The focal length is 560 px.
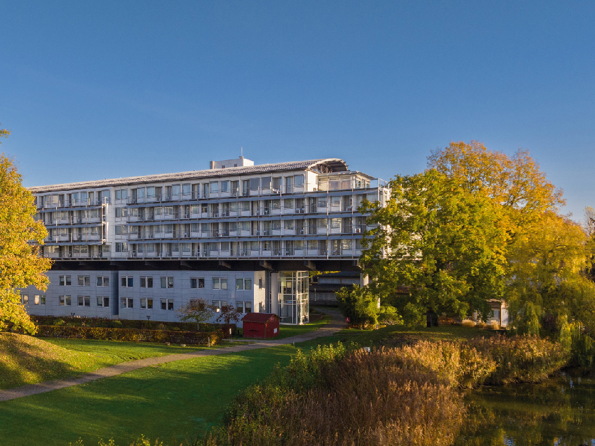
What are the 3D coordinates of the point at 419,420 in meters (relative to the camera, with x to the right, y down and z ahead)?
(3.92, 6.54, 18.85)

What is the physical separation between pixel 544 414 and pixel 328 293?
2028 inches

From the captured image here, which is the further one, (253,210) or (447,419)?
(253,210)

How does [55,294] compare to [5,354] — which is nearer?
[5,354]

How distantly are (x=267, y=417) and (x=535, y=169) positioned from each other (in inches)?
1521

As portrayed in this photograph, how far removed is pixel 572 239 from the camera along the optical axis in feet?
135

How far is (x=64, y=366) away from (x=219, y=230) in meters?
34.4

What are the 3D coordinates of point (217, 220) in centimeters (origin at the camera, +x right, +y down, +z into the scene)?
(-893, -16, 6098)

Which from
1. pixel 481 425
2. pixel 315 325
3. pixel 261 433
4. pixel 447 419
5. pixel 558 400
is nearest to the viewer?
pixel 261 433

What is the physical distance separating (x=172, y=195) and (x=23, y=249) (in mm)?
33702

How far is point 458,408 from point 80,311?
51800mm

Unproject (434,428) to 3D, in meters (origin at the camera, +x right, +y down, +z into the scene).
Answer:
(4.58, 7.04, 19.55)

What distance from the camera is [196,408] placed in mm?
20925

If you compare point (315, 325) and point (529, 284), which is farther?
point (315, 325)

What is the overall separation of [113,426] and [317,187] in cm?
4315

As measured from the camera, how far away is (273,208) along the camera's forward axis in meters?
59.0

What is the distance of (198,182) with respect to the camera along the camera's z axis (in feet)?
205

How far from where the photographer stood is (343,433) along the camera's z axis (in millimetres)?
16757

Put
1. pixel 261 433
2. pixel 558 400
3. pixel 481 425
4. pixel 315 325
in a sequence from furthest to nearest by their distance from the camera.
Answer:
1. pixel 315 325
2. pixel 558 400
3. pixel 481 425
4. pixel 261 433

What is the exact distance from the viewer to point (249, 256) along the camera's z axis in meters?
58.7

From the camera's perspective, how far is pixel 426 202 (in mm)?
40293

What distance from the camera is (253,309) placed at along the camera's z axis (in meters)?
54.1

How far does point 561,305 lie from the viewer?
1511 inches
